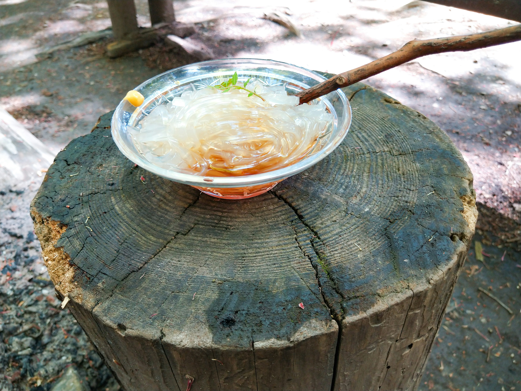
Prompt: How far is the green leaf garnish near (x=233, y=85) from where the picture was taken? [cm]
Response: 38.6

